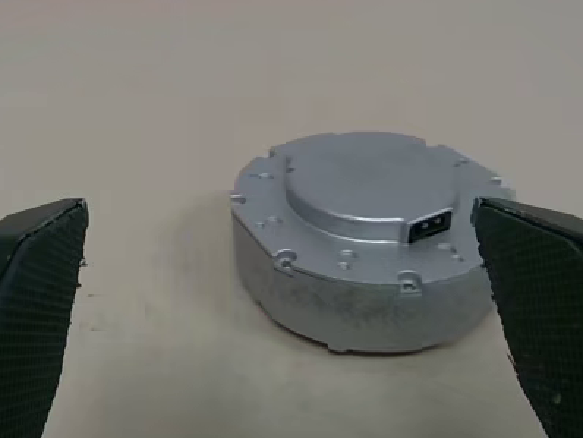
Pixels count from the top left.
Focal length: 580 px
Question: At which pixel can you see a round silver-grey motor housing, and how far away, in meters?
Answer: column 353, row 305, 0.16 m

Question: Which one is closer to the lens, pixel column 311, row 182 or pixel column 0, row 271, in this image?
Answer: pixel column 0, row 271

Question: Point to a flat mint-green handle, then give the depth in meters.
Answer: I'd need a view that shows the flat mint-green handle, and this one doesn't.

